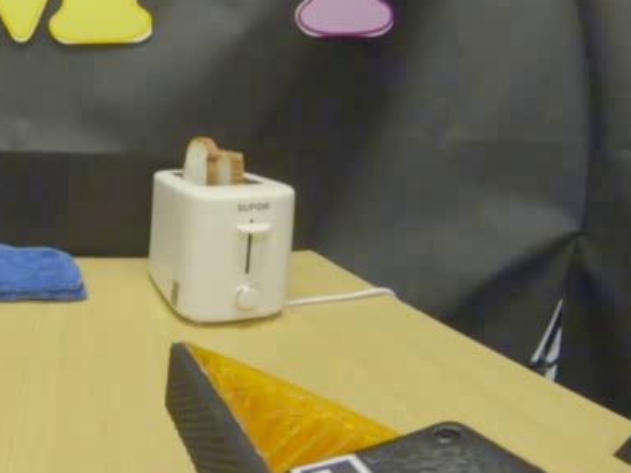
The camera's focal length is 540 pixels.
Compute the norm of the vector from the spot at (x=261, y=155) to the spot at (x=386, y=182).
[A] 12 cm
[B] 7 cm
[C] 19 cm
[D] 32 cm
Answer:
C
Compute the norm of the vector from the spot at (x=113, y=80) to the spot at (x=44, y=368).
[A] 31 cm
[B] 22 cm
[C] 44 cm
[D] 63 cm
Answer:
C
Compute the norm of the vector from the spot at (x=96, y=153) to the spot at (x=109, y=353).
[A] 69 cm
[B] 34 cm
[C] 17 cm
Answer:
B
